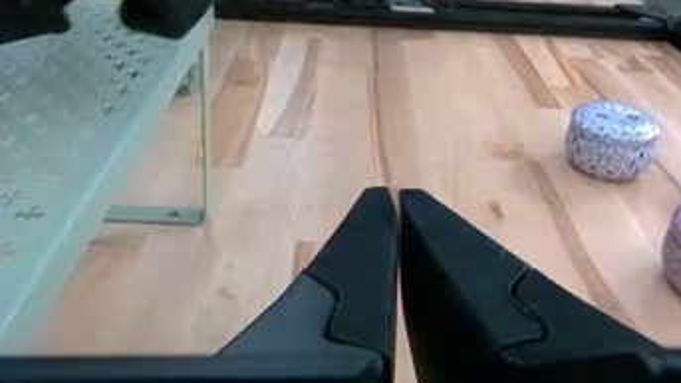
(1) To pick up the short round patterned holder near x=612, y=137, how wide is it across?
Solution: 61mm
